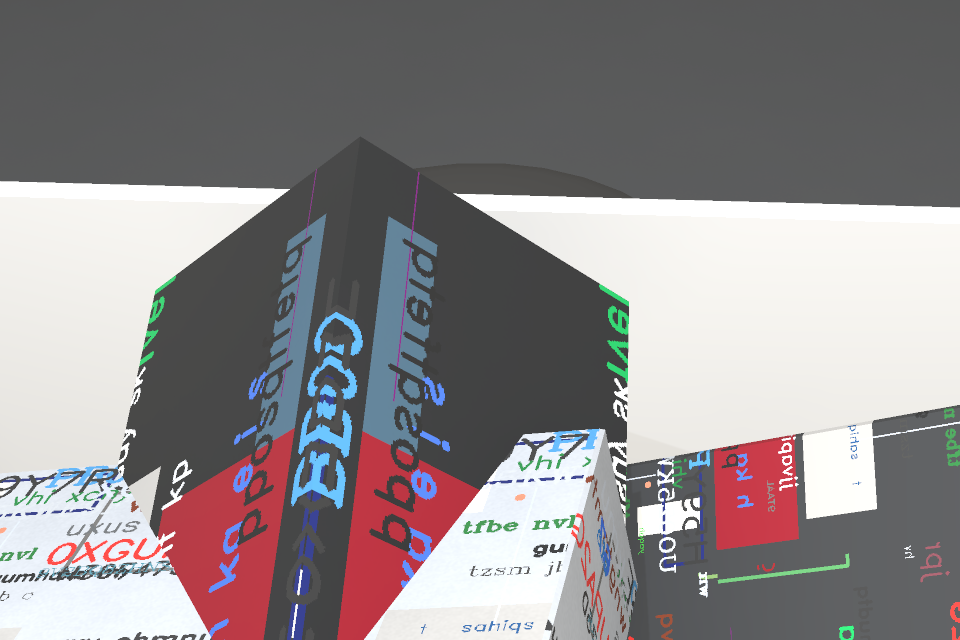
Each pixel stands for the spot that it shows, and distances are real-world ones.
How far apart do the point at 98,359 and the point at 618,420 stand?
162mm

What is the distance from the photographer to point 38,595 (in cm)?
31.9

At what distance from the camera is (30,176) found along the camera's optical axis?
70.0 centimetres

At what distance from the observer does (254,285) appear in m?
0.34

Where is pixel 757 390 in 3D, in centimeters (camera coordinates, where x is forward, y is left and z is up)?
(43.0, -6.8, -1.7)

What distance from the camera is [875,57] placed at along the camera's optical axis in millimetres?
715

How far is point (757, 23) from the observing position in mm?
738

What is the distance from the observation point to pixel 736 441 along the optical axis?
1.456ft

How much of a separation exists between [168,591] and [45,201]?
14.0 cm

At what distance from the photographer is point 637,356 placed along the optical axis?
1.401ft

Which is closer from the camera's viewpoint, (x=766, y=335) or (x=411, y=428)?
(x=411, y=428)

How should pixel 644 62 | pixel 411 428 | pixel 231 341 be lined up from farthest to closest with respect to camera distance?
pixel 644 62
pixel 231 341
pixel 411 428

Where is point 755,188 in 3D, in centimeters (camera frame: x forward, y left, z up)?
(66.1, -10.4, 5.0)

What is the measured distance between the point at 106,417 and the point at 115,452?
0.01m

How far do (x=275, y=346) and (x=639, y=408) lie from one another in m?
0.14

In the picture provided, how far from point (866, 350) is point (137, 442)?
0.17 meters

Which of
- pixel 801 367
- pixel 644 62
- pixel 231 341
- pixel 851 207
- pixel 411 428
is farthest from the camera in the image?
pixel 644 62

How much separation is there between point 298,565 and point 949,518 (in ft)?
0.37

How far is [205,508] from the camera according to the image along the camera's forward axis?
12.51 inches

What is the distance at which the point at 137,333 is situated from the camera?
17.53 inches

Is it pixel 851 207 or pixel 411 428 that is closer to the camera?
pixel 411 428

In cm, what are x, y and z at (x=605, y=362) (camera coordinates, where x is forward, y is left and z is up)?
(36.0, -2.6, -0.9)
